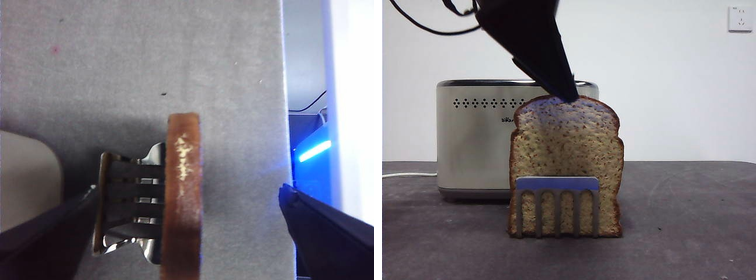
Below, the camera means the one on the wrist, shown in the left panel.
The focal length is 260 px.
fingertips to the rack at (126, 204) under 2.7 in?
No.
